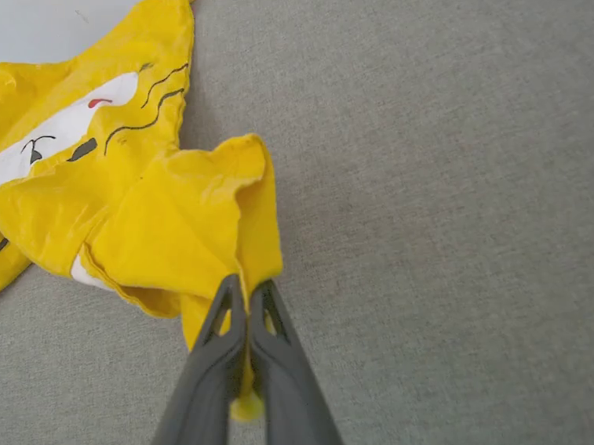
Distance of pixel 28,370 from the lens in centimeters? Round it. Format: JSON
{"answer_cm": 23}

Need to know if pixel 216,376 is further from the camera than pixel 514,171. Format: JSON
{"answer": false}

Estimate how far pixel 260,70 lies from pixel 134,427 in the physical scene. Give it in centimeters. Round it. Format: JSON
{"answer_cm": 23}

Guess how far pixel 260,70 is from the lens. Give it in centimeters. Round it. Format: JSON
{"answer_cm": 26}

